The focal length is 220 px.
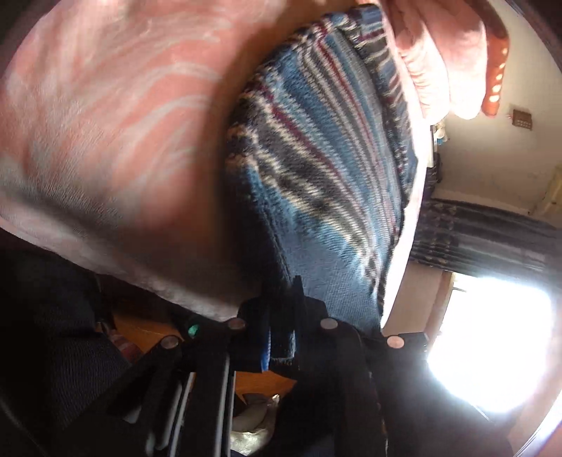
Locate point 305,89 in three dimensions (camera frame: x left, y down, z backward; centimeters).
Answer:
(-2.0, -12.1, -15.5)

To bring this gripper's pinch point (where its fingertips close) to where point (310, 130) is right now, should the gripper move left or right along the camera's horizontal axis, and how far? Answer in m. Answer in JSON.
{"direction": "right", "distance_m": 0.025}

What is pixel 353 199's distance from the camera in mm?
247

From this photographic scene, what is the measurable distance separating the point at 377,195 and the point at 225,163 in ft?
0.949

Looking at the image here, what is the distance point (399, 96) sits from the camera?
1.114 ft

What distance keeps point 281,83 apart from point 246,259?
0.126m

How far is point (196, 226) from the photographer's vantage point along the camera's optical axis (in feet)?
0.346

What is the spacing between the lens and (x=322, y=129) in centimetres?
18.5

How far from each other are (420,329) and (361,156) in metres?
2.494

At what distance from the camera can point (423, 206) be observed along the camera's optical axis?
2382 millimetres

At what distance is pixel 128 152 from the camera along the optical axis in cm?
6.9

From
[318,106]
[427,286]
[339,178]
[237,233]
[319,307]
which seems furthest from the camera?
[427,286]

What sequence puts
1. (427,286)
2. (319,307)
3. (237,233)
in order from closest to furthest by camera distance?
(319,307)
(237,233)
(427,286)

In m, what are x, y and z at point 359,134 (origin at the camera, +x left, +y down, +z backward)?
(-0.102, -0.125, -0.249)

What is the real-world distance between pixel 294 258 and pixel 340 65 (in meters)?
0.219

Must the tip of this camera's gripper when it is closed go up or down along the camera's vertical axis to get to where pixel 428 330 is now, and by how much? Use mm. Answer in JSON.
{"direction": "down", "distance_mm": 1091}

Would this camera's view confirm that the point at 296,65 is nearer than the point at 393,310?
Yes

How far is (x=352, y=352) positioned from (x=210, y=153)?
0.112 metres

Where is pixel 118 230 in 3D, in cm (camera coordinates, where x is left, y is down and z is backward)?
(7.3, 0.0, -7.6)

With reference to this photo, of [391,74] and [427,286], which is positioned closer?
[391,74]

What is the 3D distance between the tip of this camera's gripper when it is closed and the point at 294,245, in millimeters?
52

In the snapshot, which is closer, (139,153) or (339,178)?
(139,153)

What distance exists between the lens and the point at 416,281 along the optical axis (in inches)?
84.21

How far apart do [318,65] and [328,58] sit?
27 mm

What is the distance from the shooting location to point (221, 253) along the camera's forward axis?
119mm

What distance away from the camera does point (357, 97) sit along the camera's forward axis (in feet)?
0.755

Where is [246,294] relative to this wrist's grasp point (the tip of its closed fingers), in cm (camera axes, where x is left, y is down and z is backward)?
(2.3, 0.7, -0.6)
